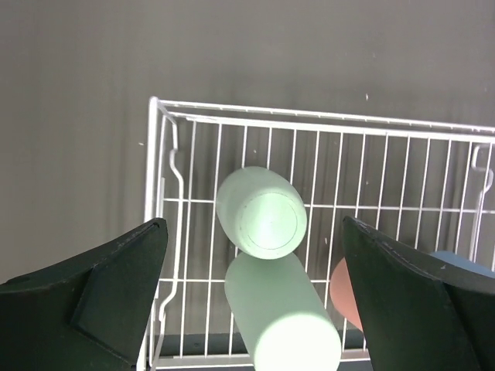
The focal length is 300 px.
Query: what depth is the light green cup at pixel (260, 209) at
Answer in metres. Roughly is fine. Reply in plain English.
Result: The light green cup at pixel (260, 209) sits about 0.21 m away.
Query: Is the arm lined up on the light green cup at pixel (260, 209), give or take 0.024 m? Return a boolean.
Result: False
